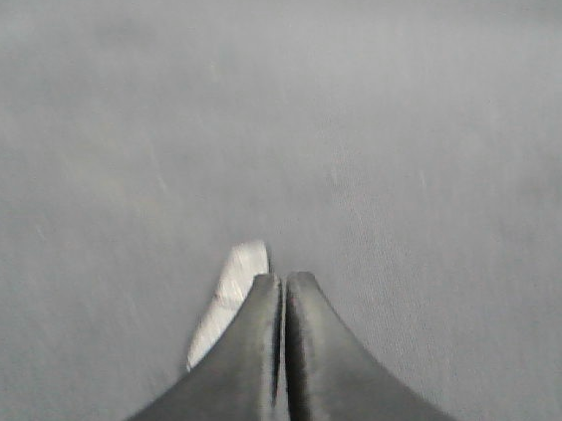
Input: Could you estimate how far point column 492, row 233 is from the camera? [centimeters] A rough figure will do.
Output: 37cm or so.
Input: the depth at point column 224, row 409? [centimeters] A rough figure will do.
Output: Roughly 7cm.
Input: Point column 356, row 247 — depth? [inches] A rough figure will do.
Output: Around 14in.
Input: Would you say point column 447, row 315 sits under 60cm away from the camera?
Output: Yes
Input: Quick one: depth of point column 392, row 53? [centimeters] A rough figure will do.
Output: That's 50cm.
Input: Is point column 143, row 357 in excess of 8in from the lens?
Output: Yes
